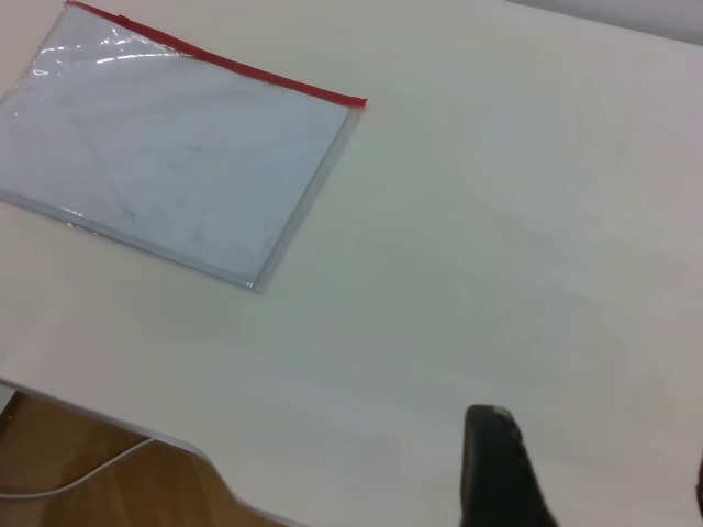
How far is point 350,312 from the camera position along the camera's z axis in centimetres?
53.3

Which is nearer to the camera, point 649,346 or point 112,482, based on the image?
point 649,346

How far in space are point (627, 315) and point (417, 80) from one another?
0.991 feet

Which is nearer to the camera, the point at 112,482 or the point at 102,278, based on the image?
the point at 102,278

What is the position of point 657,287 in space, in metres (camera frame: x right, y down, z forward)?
(0.254, 0.015, 0.549)

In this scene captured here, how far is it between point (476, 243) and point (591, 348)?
0.409 feet

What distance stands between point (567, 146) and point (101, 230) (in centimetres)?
42.4

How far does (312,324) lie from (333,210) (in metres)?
0.11

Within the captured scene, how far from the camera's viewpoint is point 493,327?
52.8cm

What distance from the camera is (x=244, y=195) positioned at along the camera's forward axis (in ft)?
1.93

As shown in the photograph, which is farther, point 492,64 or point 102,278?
point 492,64

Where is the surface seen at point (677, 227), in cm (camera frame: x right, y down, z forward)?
(28.5, -3.6, 58.0)

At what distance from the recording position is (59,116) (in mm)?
631

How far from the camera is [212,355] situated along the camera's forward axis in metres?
0.51

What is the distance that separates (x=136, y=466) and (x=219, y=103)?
798 millimetres

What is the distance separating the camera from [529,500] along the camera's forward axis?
0.09 m

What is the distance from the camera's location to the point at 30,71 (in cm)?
65.9

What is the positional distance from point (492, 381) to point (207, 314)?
0.23 metres

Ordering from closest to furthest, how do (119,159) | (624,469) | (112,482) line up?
(624,469)
(119,159)
(112,482)

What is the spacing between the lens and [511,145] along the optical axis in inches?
24.60

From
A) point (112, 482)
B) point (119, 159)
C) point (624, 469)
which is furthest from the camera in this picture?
point (112, 482)

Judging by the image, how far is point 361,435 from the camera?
48.3 cm

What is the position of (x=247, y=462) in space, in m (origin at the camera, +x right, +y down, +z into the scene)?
(-0.069, 0.136, 0.472)
